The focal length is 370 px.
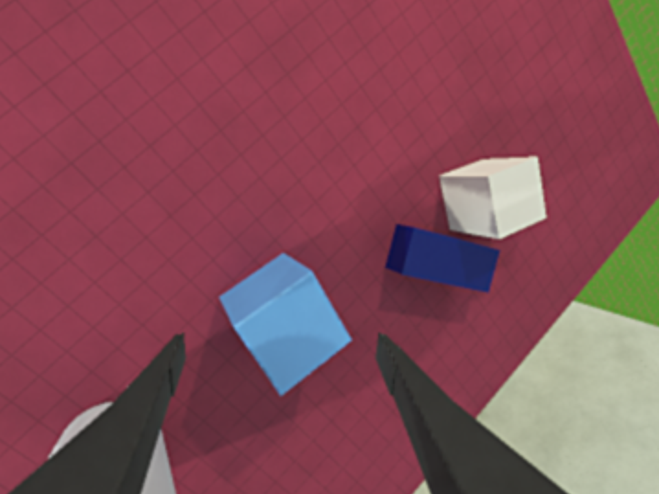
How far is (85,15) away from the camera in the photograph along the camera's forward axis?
0.530ft

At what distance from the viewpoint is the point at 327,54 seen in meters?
0.223

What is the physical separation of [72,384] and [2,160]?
126mm

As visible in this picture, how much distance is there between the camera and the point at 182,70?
7.37 inches

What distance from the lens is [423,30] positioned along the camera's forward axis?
9.84 inches

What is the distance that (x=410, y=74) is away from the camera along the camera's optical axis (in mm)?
252

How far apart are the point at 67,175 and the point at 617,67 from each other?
17.07 inches

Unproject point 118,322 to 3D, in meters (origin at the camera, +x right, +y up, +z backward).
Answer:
(-0.122, -0.043, -0.198)

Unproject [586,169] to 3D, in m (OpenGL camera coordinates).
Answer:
(0.216, 0.069, -0.345)

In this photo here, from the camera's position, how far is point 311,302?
0.195 metres

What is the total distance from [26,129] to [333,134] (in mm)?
172

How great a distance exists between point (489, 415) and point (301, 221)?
57.7cm

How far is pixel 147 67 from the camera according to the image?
179 mm

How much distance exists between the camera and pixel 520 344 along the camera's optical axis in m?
0.347
